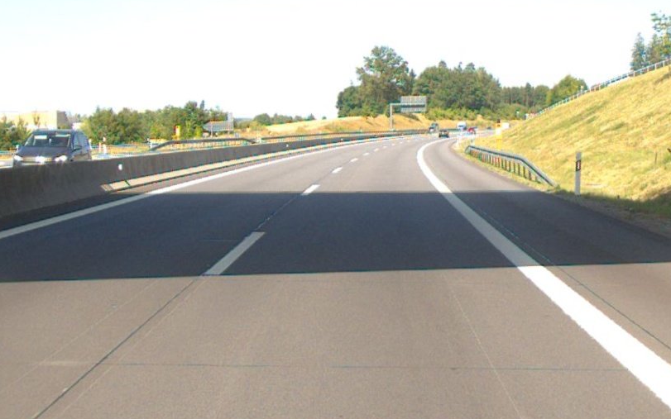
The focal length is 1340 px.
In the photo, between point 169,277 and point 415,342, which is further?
point 169,277

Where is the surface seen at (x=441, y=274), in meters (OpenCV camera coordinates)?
(1.16, 0.68, 14.59)

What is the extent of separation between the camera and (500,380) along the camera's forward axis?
850 cm

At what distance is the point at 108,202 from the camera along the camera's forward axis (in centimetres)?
2785

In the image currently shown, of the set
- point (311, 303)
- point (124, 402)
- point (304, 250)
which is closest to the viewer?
point (124, 402)

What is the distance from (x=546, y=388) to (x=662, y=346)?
172cm

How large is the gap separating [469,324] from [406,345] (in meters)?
1.07

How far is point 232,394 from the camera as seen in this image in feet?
26.0

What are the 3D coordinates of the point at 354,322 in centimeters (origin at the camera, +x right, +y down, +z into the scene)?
(16, 88, 1096)

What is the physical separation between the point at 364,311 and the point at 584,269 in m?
4.43

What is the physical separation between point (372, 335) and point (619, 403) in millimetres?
2859

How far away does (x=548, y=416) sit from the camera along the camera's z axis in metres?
7.39

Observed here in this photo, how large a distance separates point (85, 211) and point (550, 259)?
11333 mm

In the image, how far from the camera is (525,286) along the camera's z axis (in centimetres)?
1360

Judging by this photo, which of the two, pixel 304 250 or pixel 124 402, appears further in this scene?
pixel 304 250

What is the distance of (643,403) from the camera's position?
7.66 meters

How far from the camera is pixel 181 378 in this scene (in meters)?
8.46

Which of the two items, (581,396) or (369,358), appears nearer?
(581,396)

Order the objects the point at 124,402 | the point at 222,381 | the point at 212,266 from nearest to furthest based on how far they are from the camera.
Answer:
the point at 124,402 → the point at 222,381 → the point at 212,266

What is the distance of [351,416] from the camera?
288 inches

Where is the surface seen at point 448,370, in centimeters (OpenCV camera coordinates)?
(74, 100, 880)

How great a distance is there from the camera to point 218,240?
18905 mm

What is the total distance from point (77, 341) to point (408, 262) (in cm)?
688
